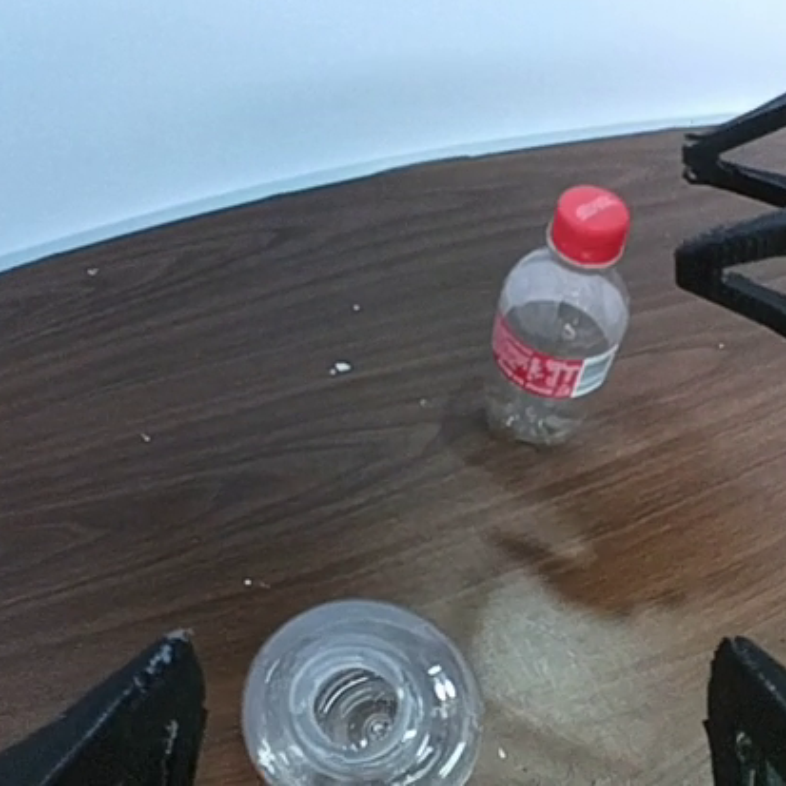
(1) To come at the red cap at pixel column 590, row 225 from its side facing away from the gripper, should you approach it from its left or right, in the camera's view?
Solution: right
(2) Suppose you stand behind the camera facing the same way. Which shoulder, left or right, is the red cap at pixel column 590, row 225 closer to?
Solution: right
